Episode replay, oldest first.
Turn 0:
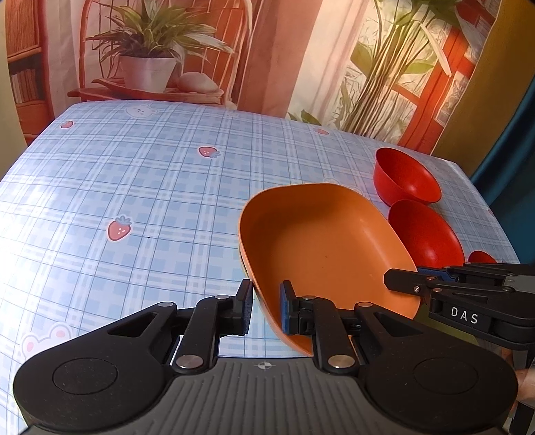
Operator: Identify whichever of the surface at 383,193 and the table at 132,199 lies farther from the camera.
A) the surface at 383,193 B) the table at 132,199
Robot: A
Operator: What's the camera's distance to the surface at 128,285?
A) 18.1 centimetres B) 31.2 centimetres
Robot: A
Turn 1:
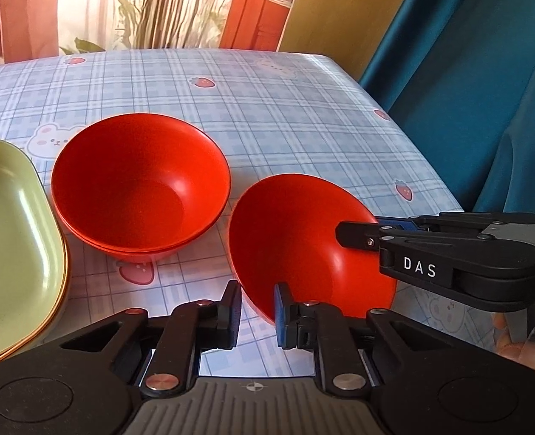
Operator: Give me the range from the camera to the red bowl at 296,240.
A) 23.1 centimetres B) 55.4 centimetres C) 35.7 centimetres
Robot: A
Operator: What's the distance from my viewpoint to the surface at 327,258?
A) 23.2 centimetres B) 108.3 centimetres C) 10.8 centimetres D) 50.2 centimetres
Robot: A
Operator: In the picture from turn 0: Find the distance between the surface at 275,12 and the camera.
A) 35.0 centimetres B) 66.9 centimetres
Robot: A
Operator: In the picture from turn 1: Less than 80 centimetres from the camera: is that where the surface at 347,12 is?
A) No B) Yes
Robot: B
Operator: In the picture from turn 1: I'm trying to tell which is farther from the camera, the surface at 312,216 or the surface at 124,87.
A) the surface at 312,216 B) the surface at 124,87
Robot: B
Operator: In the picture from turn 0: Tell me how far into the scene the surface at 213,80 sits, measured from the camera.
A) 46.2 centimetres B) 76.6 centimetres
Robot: A
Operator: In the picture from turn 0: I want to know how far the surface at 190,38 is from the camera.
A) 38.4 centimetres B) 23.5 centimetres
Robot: A
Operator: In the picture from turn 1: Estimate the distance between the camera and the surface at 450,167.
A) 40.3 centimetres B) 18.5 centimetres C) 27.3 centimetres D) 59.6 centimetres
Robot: A
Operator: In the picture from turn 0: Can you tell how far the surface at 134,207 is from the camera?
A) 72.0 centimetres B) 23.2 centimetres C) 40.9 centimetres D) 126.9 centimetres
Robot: B
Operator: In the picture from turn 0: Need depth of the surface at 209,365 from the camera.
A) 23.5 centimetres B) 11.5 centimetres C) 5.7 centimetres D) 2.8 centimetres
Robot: C
